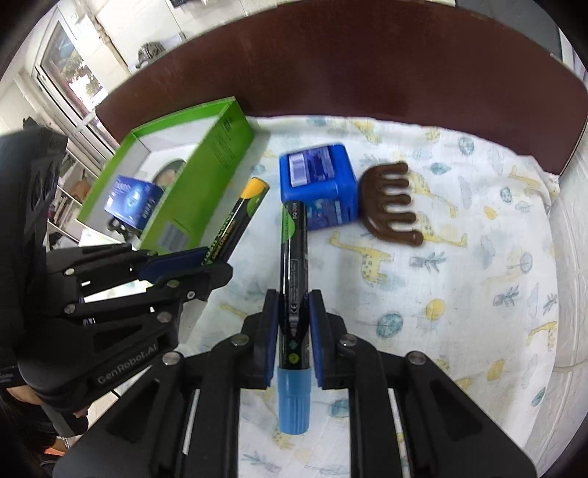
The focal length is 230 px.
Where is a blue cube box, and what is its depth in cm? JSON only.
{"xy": [318, 191], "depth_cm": 15.7}
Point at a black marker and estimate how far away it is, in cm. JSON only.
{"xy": [293, 264], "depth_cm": 12.7}
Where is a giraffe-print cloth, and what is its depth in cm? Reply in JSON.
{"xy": [459, 294], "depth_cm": 14.3}
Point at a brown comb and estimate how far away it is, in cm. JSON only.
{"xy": [372, 205], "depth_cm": 18.6}
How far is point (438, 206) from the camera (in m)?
0.179
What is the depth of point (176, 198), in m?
0.184
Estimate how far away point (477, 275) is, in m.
0.144
